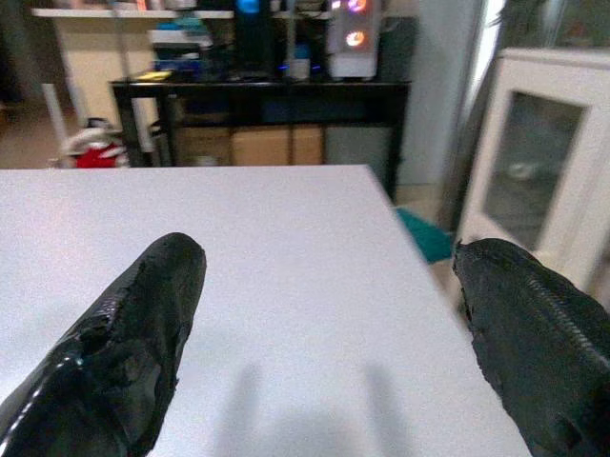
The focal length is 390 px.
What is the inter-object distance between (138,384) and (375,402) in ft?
0.690

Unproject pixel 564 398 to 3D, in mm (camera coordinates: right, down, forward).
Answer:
(43, 29, 64)

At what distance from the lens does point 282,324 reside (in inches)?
11.98

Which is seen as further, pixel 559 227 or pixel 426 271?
pixel 559 227

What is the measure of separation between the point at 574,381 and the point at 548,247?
0.801 meters

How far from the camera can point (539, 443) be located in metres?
0.072

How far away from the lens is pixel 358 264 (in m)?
0.382

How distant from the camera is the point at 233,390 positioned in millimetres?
249

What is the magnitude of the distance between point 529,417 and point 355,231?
365 millimetres

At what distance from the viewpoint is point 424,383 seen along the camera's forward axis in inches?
10.02

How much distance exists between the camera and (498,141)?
0.875 metres

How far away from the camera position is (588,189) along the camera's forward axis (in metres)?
0.646

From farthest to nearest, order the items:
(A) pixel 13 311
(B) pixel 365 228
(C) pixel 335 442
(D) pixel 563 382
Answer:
(B) pixel 365 228, (A) pixel 13 311, (C) pixel 335 442, (D) pixel 563 382

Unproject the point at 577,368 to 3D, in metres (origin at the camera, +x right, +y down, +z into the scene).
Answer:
(0.043, 0.023, 0.062)

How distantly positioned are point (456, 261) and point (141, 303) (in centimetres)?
7.8

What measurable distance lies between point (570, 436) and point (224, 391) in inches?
8.67

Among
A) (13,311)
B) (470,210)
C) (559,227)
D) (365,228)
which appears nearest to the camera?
(13,311)

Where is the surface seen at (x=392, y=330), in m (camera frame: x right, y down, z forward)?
(0.067, 0.083, 0.300)

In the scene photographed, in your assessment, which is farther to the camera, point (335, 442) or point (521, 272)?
point (335, 442)

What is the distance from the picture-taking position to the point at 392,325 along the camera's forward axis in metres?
0.305

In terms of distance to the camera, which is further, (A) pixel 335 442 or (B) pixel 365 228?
(B) pixel 365 228

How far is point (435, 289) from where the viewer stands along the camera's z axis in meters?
0.347

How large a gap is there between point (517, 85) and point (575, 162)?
23.9 centimetres
